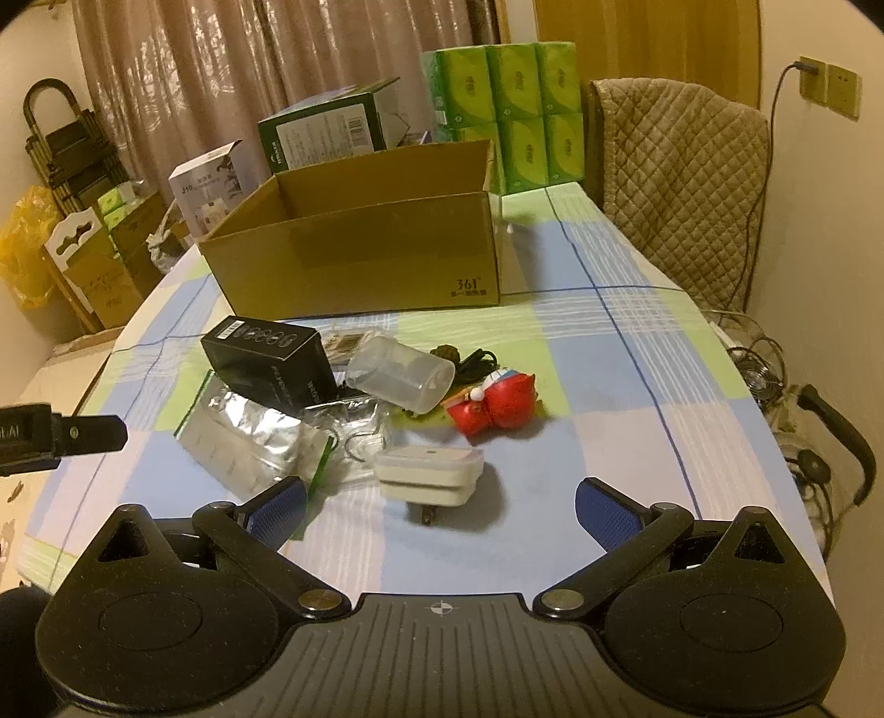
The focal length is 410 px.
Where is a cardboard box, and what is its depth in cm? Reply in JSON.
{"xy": [394, 228], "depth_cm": 37.2}
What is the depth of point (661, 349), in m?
0.354
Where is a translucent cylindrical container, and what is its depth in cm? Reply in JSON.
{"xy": [388, 370], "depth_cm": 31.5}
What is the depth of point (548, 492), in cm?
27.5
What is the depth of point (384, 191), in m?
0.550
